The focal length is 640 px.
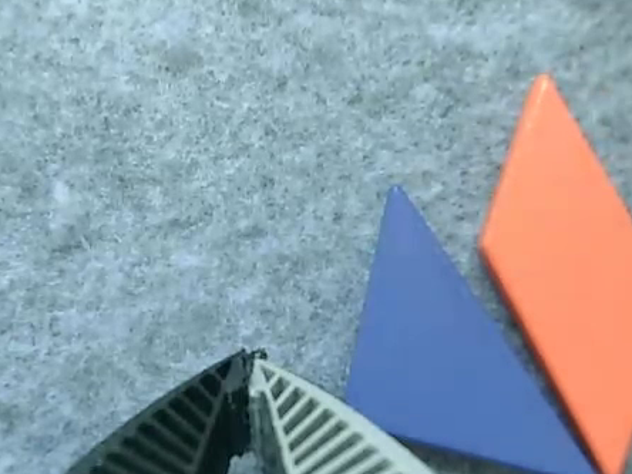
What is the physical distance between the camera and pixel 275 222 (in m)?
0.13

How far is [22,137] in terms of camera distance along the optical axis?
13.9 cm

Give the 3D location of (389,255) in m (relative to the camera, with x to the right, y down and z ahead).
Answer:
(0.014, 0.004, 0.121)

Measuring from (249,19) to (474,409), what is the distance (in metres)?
0.09

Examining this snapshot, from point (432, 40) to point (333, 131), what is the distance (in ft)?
0.09

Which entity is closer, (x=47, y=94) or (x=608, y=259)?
(x=608, y=259)

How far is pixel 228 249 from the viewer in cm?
13.3

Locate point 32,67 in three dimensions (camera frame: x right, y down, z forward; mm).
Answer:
(-62, -37, 140)

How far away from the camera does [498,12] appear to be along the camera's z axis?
0.438 feet

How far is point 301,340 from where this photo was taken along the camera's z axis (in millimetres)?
129

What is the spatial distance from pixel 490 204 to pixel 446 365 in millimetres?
32

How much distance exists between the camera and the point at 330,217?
13.2 cm

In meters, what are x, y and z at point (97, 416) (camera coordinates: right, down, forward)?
(-0.046, 0.038, 0.131)

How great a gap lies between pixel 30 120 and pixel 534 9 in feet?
0.35

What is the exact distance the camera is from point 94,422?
0.13 m

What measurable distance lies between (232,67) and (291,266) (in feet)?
0.14

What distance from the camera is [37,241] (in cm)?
13.6

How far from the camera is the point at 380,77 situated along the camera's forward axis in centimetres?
13.4

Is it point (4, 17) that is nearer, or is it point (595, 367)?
point (595, 367)
